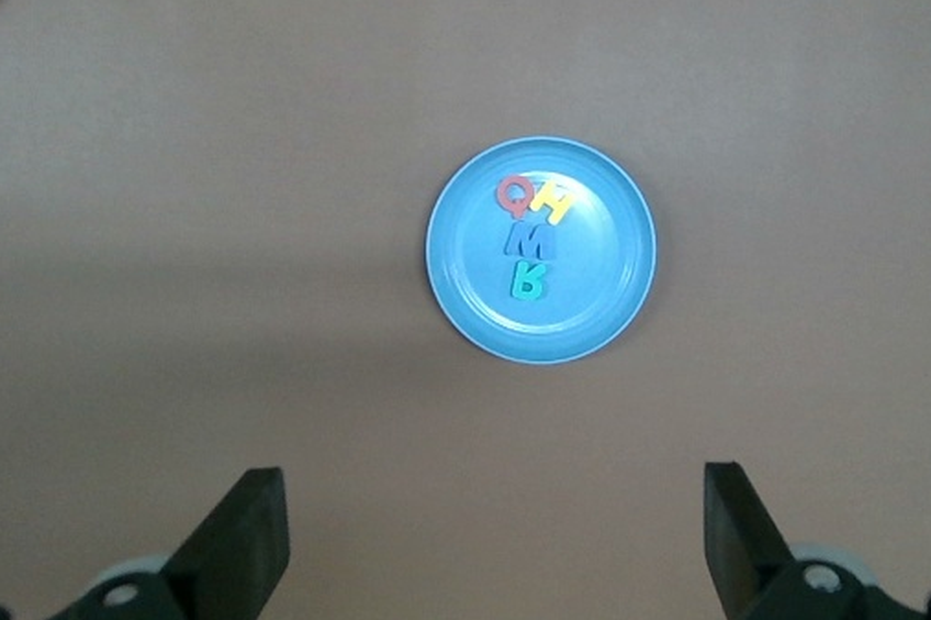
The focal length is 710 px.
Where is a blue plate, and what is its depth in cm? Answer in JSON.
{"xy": [542, 226], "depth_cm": 62.8}
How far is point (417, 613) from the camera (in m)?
0.650
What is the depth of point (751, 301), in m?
0.641
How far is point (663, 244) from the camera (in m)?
0.636
